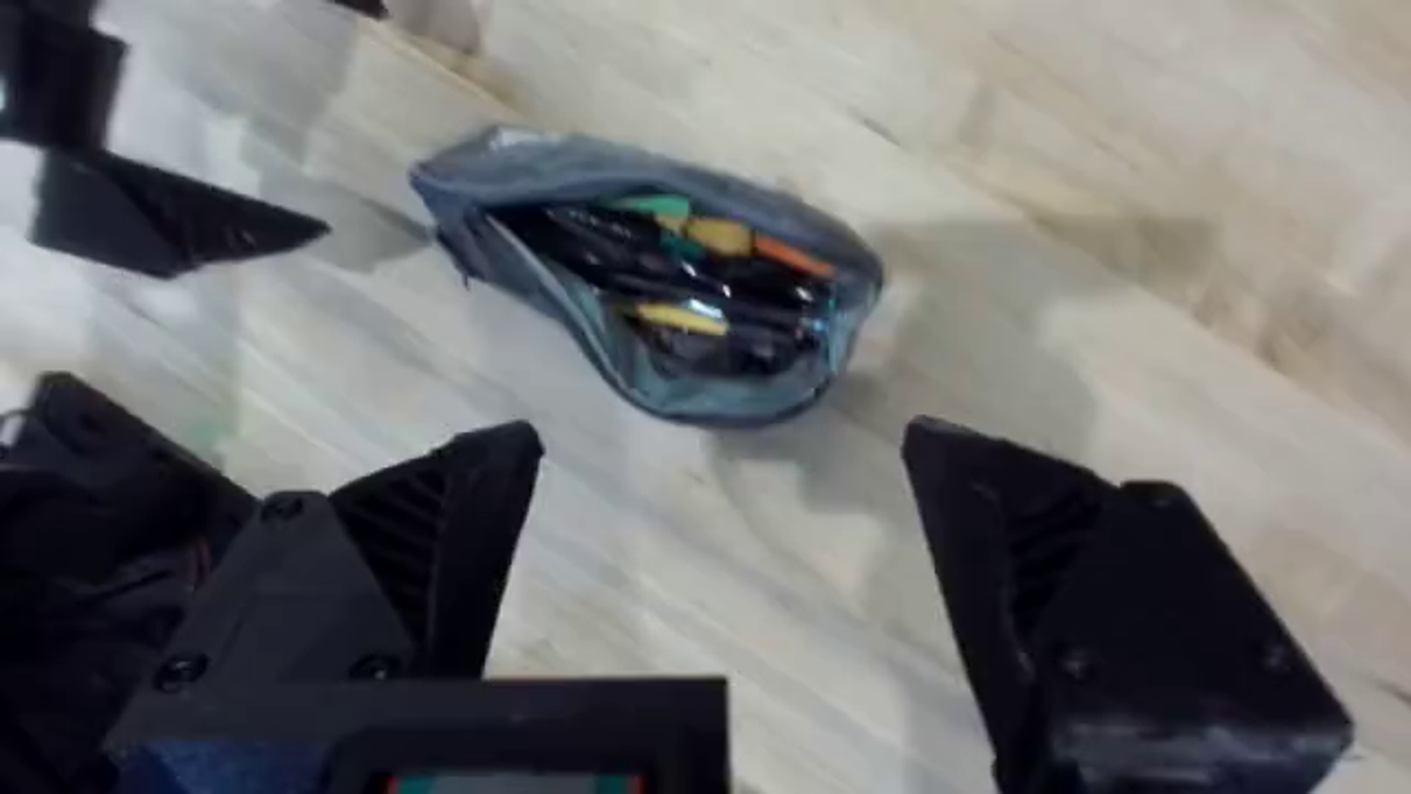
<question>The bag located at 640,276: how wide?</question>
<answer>Approximately 9.7 centimetres.</answer>
